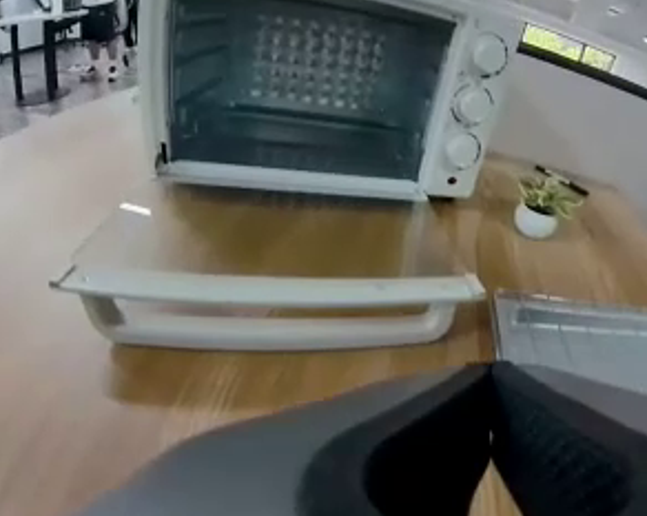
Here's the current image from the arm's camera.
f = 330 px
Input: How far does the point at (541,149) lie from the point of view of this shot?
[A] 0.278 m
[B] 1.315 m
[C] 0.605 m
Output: C
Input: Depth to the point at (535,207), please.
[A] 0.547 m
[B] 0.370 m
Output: B
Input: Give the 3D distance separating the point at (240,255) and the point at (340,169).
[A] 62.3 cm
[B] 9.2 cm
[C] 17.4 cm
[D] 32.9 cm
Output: C
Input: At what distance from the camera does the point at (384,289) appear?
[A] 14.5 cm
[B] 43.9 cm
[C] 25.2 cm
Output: C
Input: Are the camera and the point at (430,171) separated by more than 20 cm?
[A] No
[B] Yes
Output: B
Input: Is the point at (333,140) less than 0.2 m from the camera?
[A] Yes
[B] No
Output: B
